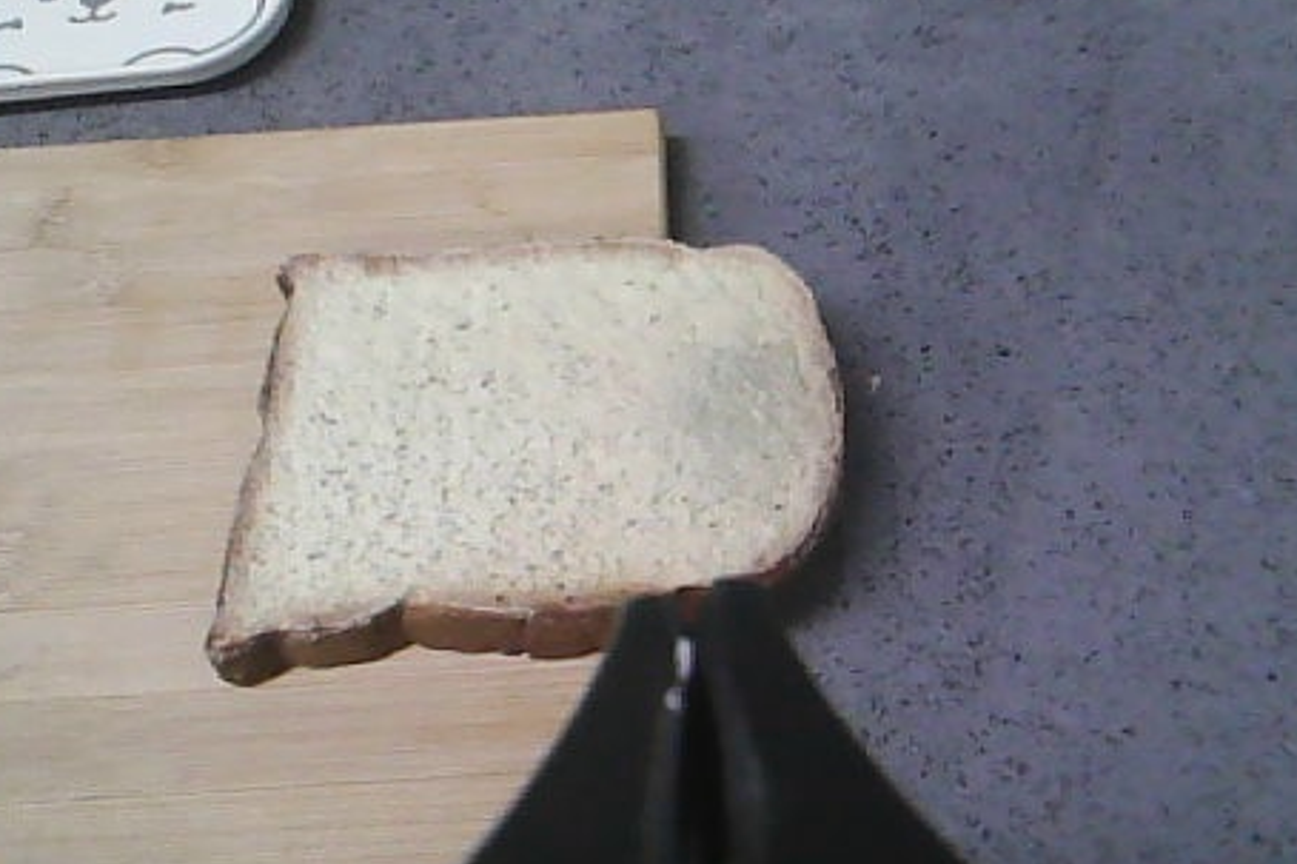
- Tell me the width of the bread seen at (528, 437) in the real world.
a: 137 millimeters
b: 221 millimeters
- a
